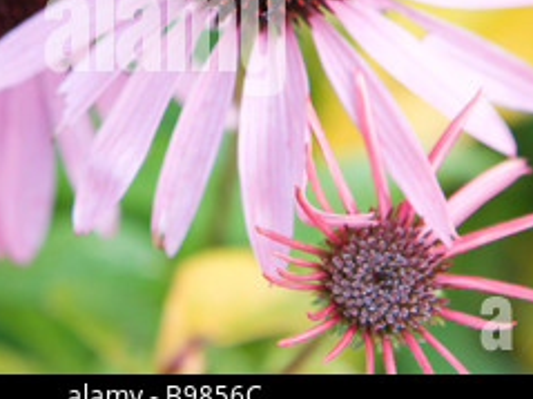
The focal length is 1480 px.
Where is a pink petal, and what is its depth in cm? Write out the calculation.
Position in the image: (270, 143)
Edge pixels: (266, 273), (275, 36)
Size in the image = √((275 - 266)² + (273 - 36)²) = 237 px
True size ≈ 3.5 cm
Depth = focal length · true size / size in the image = 1480 · 3.5 / 237 = 21.9 cm
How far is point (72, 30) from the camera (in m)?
0.220
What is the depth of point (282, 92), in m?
0.225
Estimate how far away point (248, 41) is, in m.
0.232
